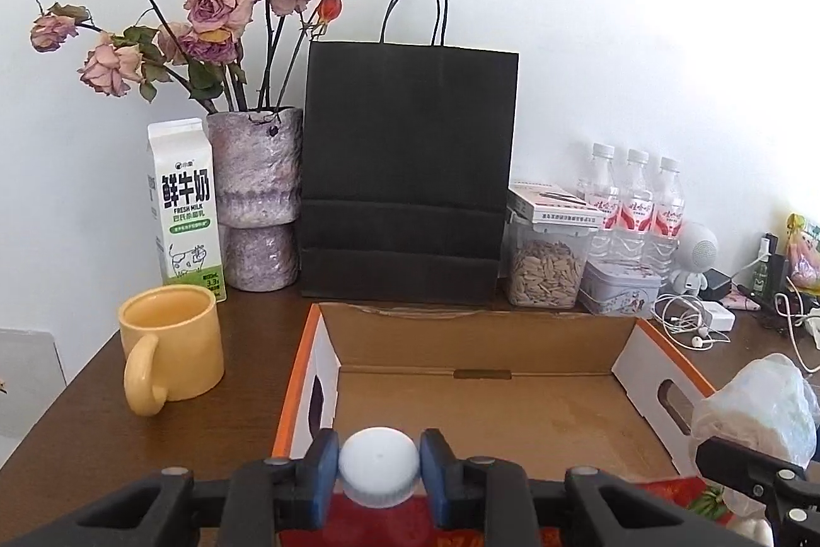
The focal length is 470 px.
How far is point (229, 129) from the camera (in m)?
0.51
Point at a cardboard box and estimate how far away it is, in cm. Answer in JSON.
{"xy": [542, 392], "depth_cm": 43.5}
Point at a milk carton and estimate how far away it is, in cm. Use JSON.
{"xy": [181, 192], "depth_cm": 50.2}
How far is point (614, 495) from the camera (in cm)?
8.4
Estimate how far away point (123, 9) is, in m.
0.53
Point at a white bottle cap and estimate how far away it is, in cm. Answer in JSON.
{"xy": [377, 462], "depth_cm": 12.1}
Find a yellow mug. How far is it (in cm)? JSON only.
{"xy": [171, 337], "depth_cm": 36.8}
